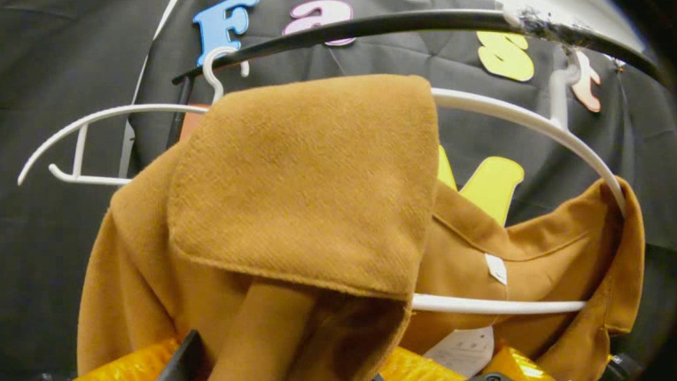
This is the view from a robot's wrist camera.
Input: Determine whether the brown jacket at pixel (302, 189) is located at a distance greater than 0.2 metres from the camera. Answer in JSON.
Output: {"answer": false}
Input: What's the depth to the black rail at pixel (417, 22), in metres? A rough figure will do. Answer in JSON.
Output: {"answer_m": 0.15}
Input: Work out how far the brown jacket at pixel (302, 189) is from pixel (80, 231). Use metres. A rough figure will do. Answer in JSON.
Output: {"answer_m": 0.91}
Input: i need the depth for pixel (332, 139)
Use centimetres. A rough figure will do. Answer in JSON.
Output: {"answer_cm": 7}
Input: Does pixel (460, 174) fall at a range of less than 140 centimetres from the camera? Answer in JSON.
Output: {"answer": true}
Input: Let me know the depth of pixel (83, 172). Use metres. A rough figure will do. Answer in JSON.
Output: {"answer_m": 0.58}
